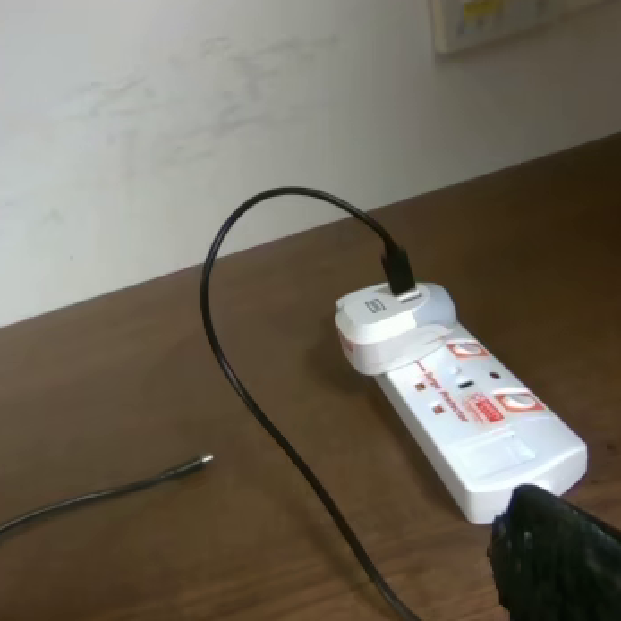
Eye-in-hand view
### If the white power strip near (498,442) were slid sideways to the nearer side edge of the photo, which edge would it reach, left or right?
right

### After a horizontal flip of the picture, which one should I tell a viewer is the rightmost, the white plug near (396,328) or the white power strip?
the white plug

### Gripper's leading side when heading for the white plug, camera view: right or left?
right

